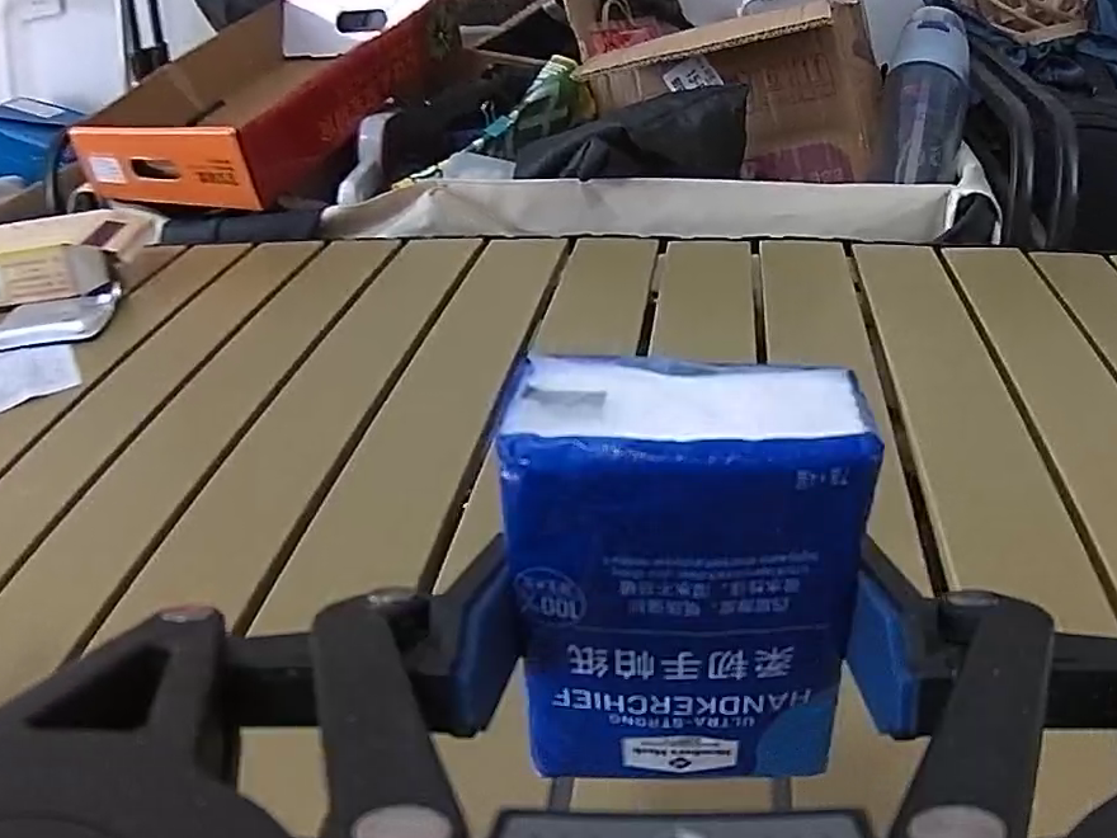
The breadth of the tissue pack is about 4.5 centimeters.
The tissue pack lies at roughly 11.5 centimeters from the camera.
